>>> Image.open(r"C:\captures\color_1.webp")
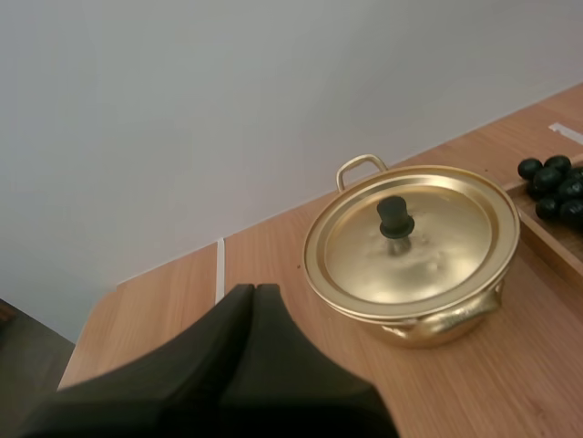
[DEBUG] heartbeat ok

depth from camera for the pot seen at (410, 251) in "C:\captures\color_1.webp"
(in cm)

26.9

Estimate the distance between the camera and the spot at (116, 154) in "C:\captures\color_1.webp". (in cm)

42.8

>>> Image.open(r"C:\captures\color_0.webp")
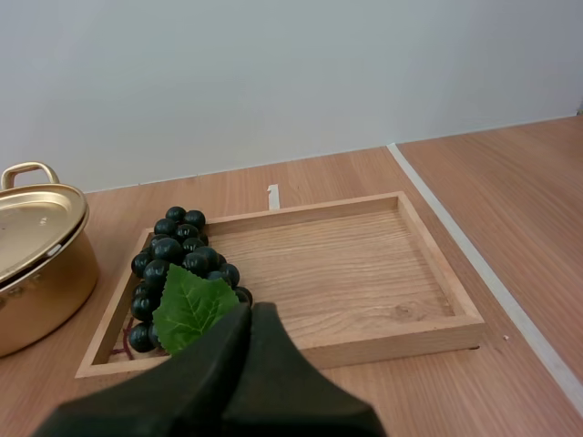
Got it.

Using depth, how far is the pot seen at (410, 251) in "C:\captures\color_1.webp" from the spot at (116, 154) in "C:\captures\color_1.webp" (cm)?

35.9

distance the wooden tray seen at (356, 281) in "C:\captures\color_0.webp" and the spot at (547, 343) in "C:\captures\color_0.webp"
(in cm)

13.0

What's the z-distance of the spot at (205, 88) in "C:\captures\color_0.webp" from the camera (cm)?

42.2

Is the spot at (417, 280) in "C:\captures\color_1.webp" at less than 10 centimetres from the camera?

no

